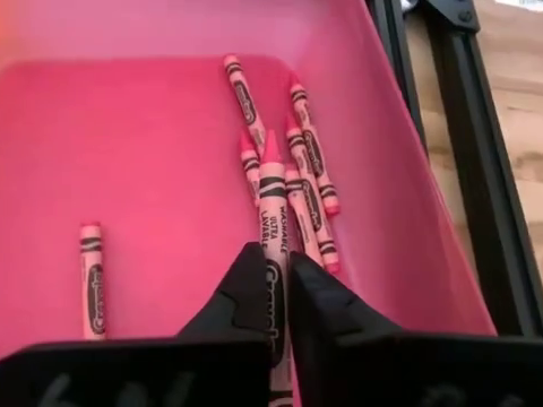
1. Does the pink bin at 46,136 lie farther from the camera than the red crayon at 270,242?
yes
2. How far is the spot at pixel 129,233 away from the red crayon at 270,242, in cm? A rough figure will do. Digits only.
9
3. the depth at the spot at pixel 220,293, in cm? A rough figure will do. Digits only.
7
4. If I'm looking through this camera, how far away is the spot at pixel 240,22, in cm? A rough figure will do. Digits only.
21
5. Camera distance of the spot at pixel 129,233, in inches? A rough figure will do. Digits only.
6
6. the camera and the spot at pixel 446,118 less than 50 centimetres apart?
yes
